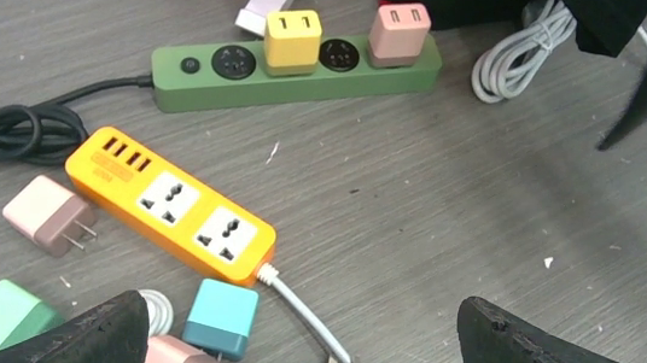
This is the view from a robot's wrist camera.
**With y measured upward from the image's bottom edge, which of the pink plug at pixel (400, 31) or the green strip at pixel (296, 87) comes first when sorting by y descending? Format: JSON**
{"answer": "the pink plug"}

**Measuring how far the yellow plug at pixel (293, 40) is from the pink plug at pixel (400, 31), with the tape's end hooked on the yellow plug at pixel (293, 40), which way does the tape run across the photo: left or right? Format: JSON**
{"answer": "right"}

**Using top-left origin pixel coordinates, which of the pink plug at pixel (400, 31) or the green strip at pixel (296, 87) has the minimum vertical coordinate? Format: JSON**
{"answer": "the pink plug"}

**With pixel x growing to the right, is the x of the yellow plug at pixel (293, 40) minus the x of the pink plug at pixel (400, 31) negative or positive? Format: JSON**
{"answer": "negative"}

